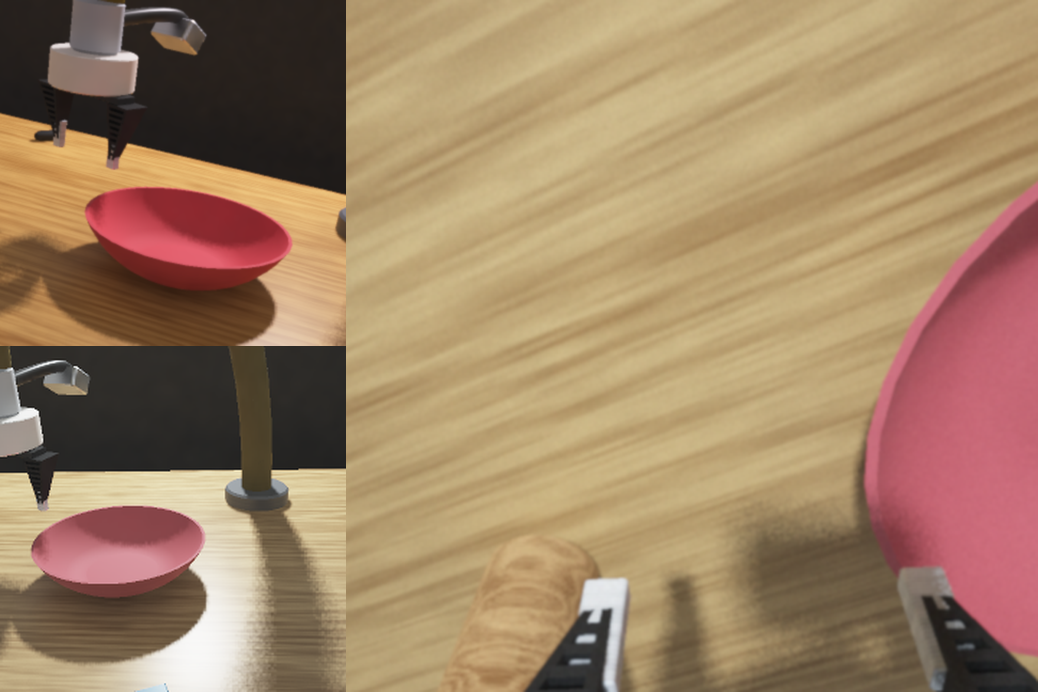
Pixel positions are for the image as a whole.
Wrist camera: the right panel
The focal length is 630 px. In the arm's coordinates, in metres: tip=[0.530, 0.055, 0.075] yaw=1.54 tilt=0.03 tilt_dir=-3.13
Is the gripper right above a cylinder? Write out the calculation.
Cylinder: pixel (505, 642)
Where the gripper would land: (747, 417)
Error right in the image ≈ -0.075 m
Error up in the image ≈ -0.045 m
Image right, in the arm's axes = (cos(yaw), sin(yaw)) = (cos(1.54), sin(1.54)) = (0.031, 1.000)
Image up, in the arm's axes = (-sin(yaw), cos(yaw)) = (-1.000, 0.031)
Move = error right · image right + error up · image up = -0.075 · (0.031, 1.000) + (-0.045) · (-1.000, 0.031) = (0.043, -0.076) m
Goal = tip + move = (0.530, 0.055) + (0.043, -0.076) = (0.573, -0.021) m
Length of the move = √(0.043² + (-0.076)²) = 0.087 m
Lined up (within 0.02 m)? 0.087 ≥ 0.02, so no
